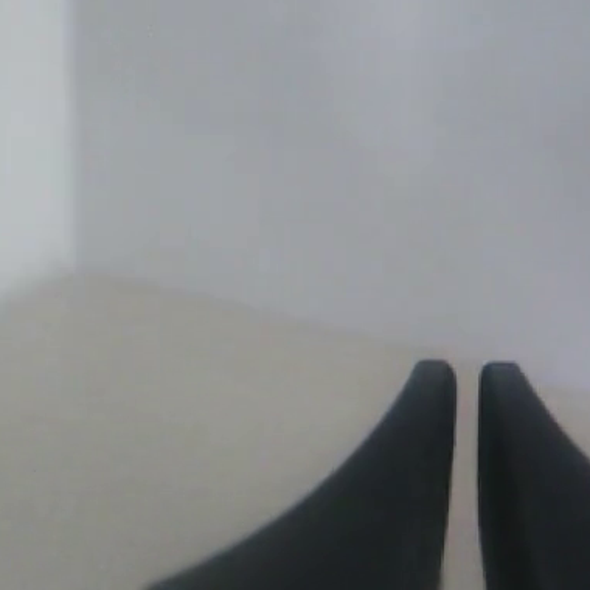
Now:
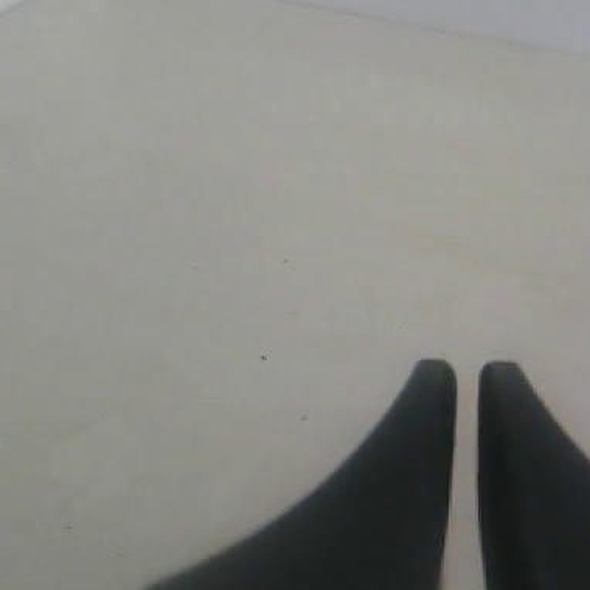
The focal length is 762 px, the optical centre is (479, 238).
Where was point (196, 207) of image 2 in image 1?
[115, 516]
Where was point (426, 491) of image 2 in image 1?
on the gripper
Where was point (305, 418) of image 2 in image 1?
out of view
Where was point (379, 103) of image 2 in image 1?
[313, 404]
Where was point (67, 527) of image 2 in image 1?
out of view
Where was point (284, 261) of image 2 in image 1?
hidden
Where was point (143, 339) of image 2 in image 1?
out of view
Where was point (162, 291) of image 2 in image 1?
out of view
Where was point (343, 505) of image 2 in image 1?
on the gripper
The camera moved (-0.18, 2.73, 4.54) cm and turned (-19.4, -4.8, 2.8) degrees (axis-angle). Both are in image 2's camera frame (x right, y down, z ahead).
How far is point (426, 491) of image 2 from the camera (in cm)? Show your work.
In image 1: it moves with the camera, so can't triangulate
Depth by eye ≈ 7.8 cm
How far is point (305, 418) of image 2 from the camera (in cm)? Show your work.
In image 1: out of view, so can't triangulate
Depth by eye ≈ 32.6 cm
